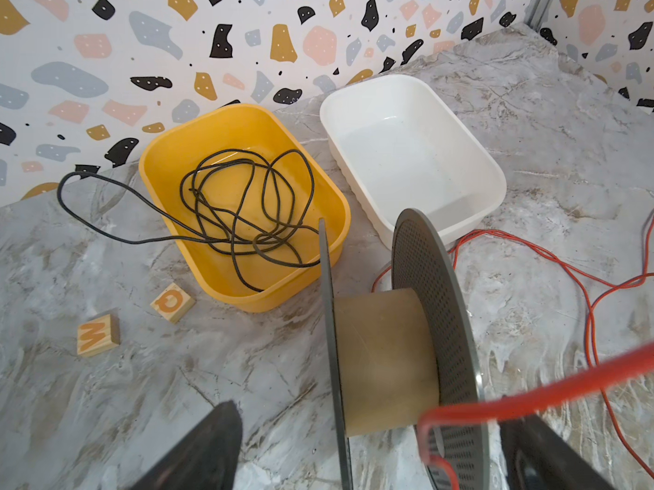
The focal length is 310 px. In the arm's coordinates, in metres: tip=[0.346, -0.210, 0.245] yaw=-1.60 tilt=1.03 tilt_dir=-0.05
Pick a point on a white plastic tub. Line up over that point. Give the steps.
White plastic tub: at (412, 159)
Spot straight below the gripper: (358, 446)
Offset right in the picture: about 0.073 m
Offset up in the picture: about 0.332 m
Picture right, in the arm's axes = (cos(yaw), sin(yaw)) = (cos(-1.60), sin(-1.60)) = (-0.029, -1.000)
Picture up, in the arm's axes = (-sin(yaw), cos(yaw)) = (1.000, -0.029)
Move = offset right * picture right + offset up * picture up = 0.073 * (-0.029, -1.000) + 0.332 * (1.000, -0.029) = (0.330, -0.083) m
Goal = tip + move = (0.346, -0.210) + (0.330, -0.083) = (0.676, -0.293) m
Length of the move = sqrt(0.330^2 + (-0.083)^2) = 0.340 m
Lined up before the move (within 0.02 m)? 0.340 >= 0.02, so no
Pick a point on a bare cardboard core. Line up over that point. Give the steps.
Bare cardboard core: at (384, 340)
Spot straight below the gripper: (358, 446)
Offset right in the picture: about 0.014 m
Offset up in the picture: about 0.049 m
Picture right, in the arm's axes = (cos(yaw), sin(yaw)) = (cos(-1.60), sin(-1.60)) = (-0.029, -1.000)
Picture up, in the arm's axes = (-sin(yaw), cos(yaw)) = (1.000, -0.029)
Move = offset right * picture right + offset up * picture up = 0.014 * (-0.029, -1.000) + 0.049 * (1.000, -0.029) = (0.049, -0.015) m
Goal = tip + move = (0.346, -0.210) + (0.049, -0.015) = (0.395, -0.225) m
Length of the move = sqrt(0.049^2 + (-0.015)^2) = 0.051 m
Lined up before the move (within 0.02 m)? 0.051 >= 0.02, so no
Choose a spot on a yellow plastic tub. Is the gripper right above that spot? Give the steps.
Yellow plastic tub: at (242, 126)
Spot straight below the gripper: (358, 446)
Offset right in the picture: about -0.160 m
Offset up in the picture: about 0.341 m
Picture right, in the arm's axes = (cos(yaw), sin(yaw)) = (cos(-1.60), sin(-1.60)) = (-0.029, -1.000)
Picture up, in the arm's axes = (-sin(yaw), cos(yaw)) = (1.000, -0.029)
Move = offset right * picture right + offset up * picture up = -0.160 * (-0.029, -1.000) + 0.341 * (1.000, -0.029) = (0.346, 0.150) m
Goal = tip + move = (0.346, -0.210) + (0.346, 0.150) = (0.692, -0.060) m
Length of the move = sqrt(0.346^2 + 0.150^2) = 0.377 m
Lined up (within 0.02 m)? 0.377 >= 0.02, so no
